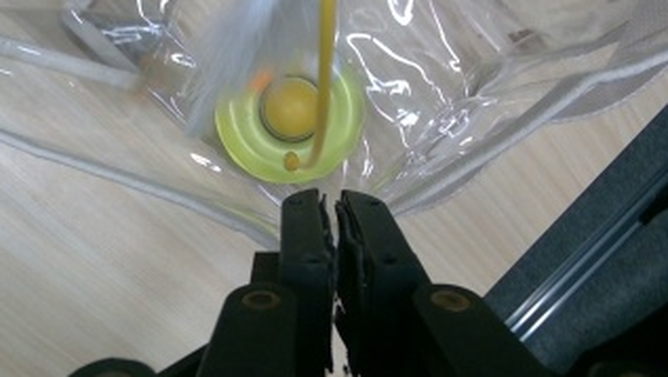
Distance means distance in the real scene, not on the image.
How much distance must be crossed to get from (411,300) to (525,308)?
122.9 centimetres

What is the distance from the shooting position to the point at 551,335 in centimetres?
121.0

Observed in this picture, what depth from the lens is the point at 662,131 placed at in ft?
3.963

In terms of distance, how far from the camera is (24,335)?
286 mm

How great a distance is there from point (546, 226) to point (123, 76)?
0.332 metres

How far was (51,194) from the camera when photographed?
278 mm

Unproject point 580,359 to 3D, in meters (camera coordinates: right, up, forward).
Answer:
(0.621, -0.434, 1.210)

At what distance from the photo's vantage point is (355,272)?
8.6cm

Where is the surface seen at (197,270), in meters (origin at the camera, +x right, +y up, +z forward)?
(-0.096, -0.058, 0.312)

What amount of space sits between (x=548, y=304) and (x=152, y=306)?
1.127 m

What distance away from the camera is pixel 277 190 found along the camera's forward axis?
0.312 metres

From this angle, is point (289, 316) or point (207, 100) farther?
point (207, 100)

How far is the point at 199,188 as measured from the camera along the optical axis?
30.5cm

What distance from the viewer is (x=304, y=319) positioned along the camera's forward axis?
0.264 ft

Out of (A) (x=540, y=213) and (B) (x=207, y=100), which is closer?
(B) (x=207, y=100)

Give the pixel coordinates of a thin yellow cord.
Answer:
(327, 43)

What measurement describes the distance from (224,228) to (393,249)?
0.245m

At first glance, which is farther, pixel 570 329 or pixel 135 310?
pixel 570 329

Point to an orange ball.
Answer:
(289, 106)
